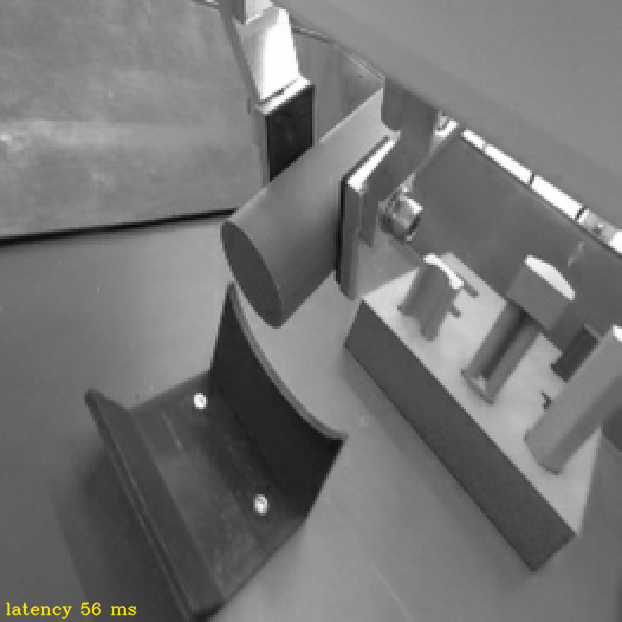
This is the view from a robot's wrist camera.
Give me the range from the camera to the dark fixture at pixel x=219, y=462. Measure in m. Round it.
Approx. 0.27 m.
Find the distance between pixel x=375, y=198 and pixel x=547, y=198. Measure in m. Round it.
Approx. 0.54 m.
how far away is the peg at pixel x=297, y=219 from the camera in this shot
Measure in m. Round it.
Approx. 0.12 m.
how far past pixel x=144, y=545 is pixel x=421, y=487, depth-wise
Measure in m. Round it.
Approx. 0.10 m.
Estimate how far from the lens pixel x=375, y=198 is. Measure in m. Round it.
Approx. 0.11 m.
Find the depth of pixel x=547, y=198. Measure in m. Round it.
Approx. 0.53 m.
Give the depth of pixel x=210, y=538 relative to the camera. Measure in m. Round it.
Approx. 0.23 m.
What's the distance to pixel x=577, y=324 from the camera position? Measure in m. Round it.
Approx. 0.51 m.
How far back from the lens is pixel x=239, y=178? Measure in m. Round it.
Approx. 0.50 m.
